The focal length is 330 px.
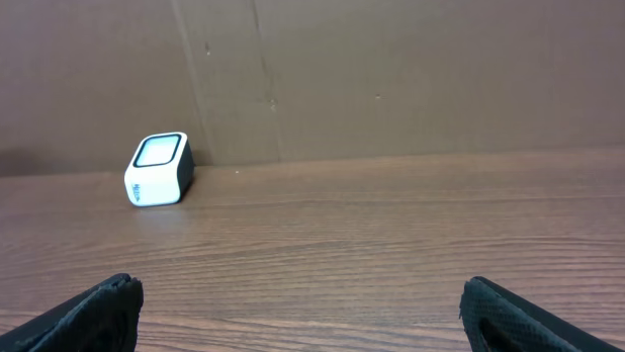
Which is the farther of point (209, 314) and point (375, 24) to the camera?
point (375, 24)

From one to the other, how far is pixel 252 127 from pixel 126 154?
0.300 m

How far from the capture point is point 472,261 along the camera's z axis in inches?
13.81

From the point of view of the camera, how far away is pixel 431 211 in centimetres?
44.2

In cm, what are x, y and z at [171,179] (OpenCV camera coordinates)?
(-22.8, 0.6, 52.5)

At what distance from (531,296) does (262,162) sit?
1.606 feet

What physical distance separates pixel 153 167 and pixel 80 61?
0.981 ft

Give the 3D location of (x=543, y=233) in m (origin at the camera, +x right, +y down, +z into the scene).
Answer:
(0.265, 0.065, 0.377)

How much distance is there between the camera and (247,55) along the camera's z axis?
1.880 ft

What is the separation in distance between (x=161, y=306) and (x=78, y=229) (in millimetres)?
272

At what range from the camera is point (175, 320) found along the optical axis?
0.325 metres

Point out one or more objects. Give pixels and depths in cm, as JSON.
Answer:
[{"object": "cardboard wall", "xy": [392, 62], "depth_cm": 54.6}]

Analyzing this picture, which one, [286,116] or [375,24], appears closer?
[375,24]

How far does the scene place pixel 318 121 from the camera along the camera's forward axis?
2.001ft

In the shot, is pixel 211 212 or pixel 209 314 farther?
pixel 211 212

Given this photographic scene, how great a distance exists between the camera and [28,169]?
0.767 m

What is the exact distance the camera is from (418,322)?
292 mm

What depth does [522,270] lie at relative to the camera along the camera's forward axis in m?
0.332
